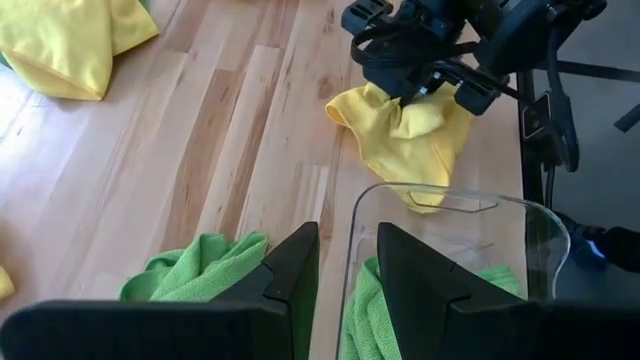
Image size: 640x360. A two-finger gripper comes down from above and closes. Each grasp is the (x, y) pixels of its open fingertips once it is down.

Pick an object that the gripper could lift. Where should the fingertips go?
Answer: [[534, 222], [550, 203]]

